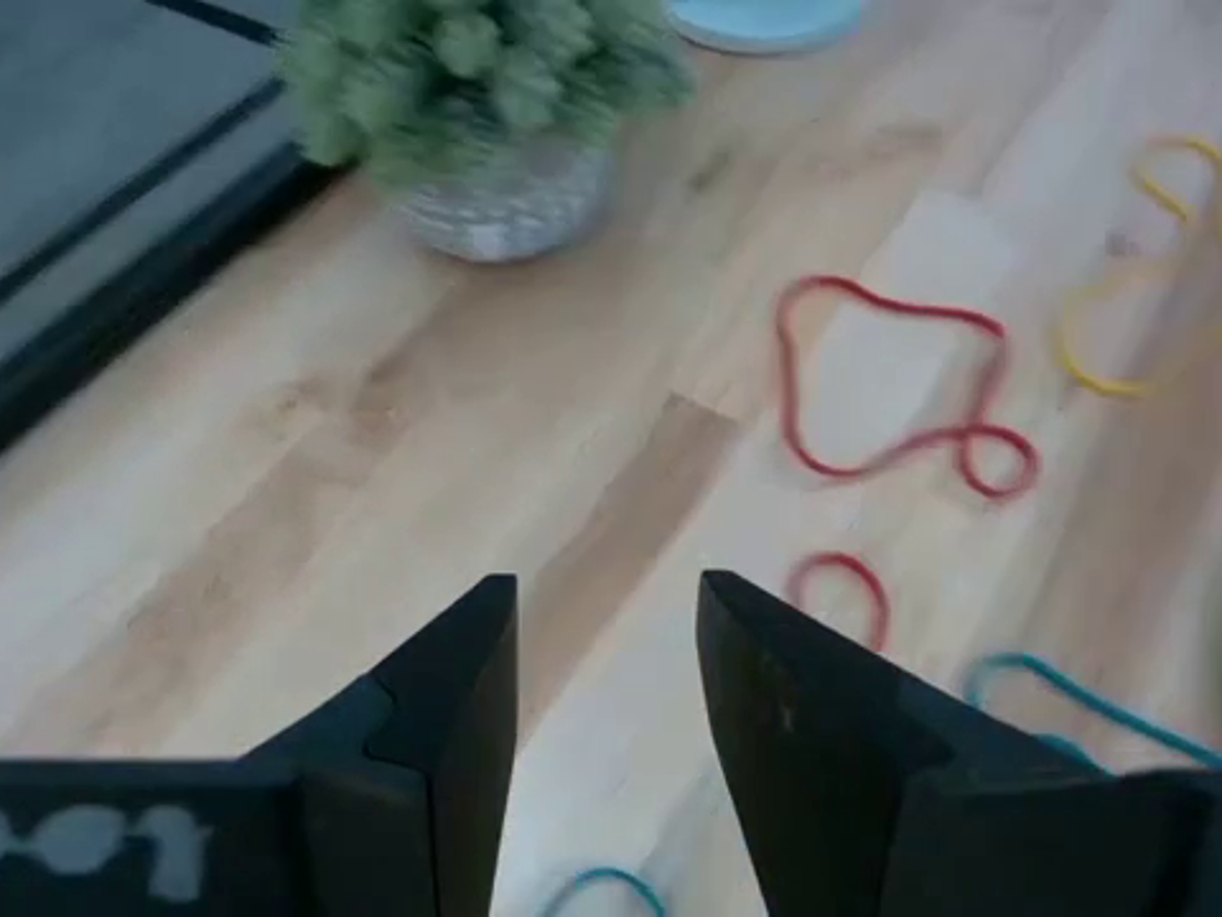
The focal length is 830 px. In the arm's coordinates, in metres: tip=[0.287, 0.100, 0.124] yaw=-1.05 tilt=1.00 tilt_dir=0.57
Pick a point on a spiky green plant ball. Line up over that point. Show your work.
Spiky green plant ball: at (428, 80)
Going straight down, the gripper lands at: (613, 843)
Offset right in the image ≈ -0.049 m
Offset up in the image ≈ 0.199 m
Image right, in the arm's axes = (cos(yaw), sin(yaw)) = (cos(-1.05), sin(-1.05)) = (0.498, -0.867)
Image up, in the arm's axes = (-sin(yaw), cos(yaw)) = (0.867, 0.498)
Move = offset right * image right + offset up * image up = -0.049 * (0.498, -0.867) + 0.199 * (0.867, 0.498) = (0.148, 0.142) m
Goal = tip + move = (0.287, 0.100) + (0.148, 0.142) = (0.435, 0.242) m
Distance to move = sqrt(0.148^2 + 0.142^2) = 0.205 m
Lined up before moving (within 0.02 m)? 0.205 >= 0.02, so no
